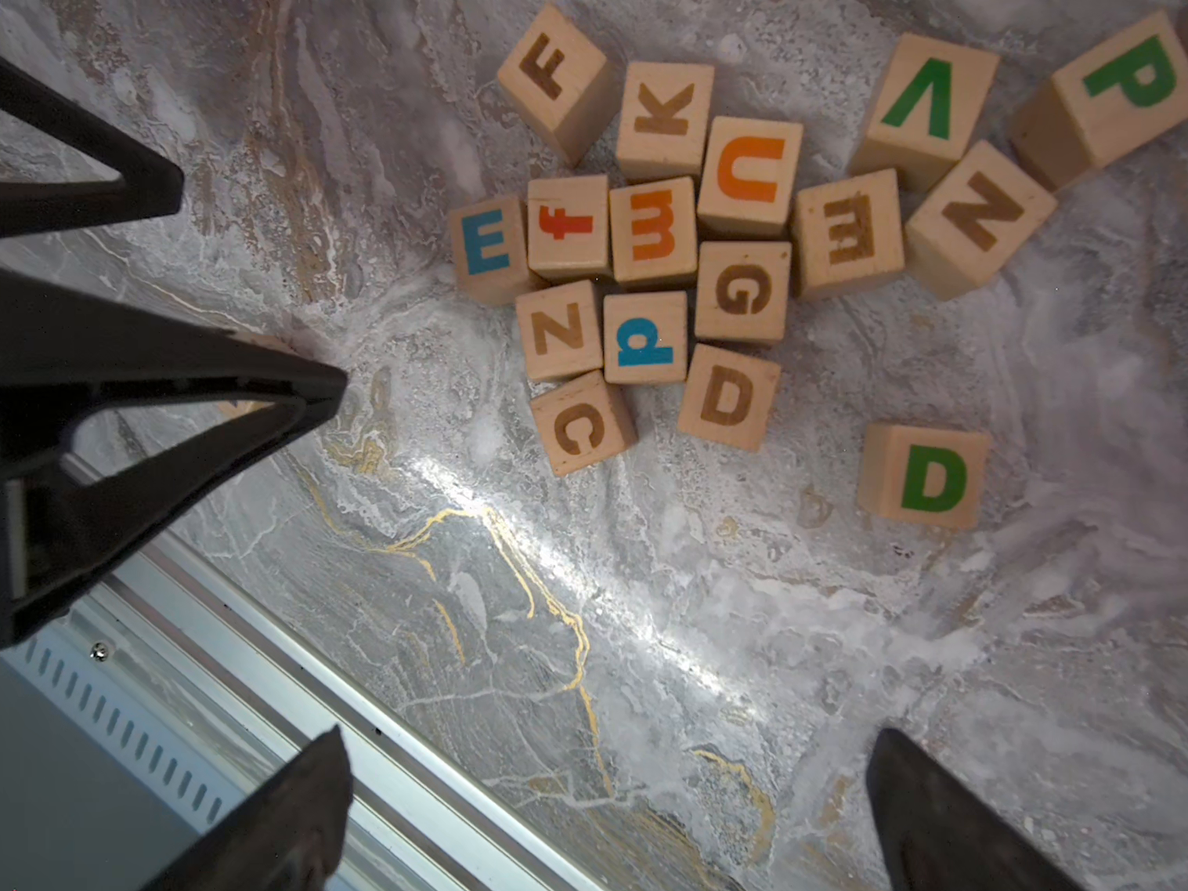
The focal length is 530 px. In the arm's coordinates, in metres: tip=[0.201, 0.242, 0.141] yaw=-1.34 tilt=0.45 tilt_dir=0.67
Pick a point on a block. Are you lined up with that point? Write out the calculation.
Block: pixel (1125, 92)
Spot straight below the gripper: (664, 570)
Offset right in the picture ~ 0.133 m
Offset up in the picture ~ 0.147 m
Picture right, in the arm's axes = (cos(yaw), sin(yaw)) = (cos(-1.34), sin(-1.34)) = (0.229, -0.973)
Picture up, in the arm's axes = (-sin(yaw), cos(yaw)) = (0.973, 0.229)
Move = offset right * picture right + offset up * picture up = 0.133 * (0.229, -0.973) + 0.147 * (0.973, 0.229) = (0.173, -0.096) m
Target = tip + move = (0.201, 0.242) + (0.173, -0.096) = (0.374, 0.146) m
Distance to move = sqrt(0.173**2 + (-0.096)**2) = 0.198 m
Lined up (within 0.02 m)? 0.198 >= 0.02, so no
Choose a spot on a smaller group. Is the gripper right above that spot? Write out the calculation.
Smaller group: pixel (754, 243)
Spot straight below the gripper: (664, 570)
Offset right in the picture ~ 0.031 m
Offset up in the picture ~ 0.114 m
Picture right, in the arm's axes = (cos(yaw), sin(yaw)) = (cos(-1.34), sin(-1.34)) = (0.229, -0.973)
Picture up, in the arm's axes = (-sin(yaw), cos(yaw)) = (0.973, 0.229)
Move = offset right * picture right + offset up * picture up = 0.031 * (0.229, -0.973) + 0.114 * (0.973, 0.229) = (0.118, -0.004) m
Target = tip + move = (0.201, 0.242) + (0.118, -0.004) = (0.319, 0.238) m
Distance to move = sqrt(0.118**2 + (-0.004)**2) = 0.118 m
Lined up (within 0.02 m)? 0.118 >= 0.02, so no
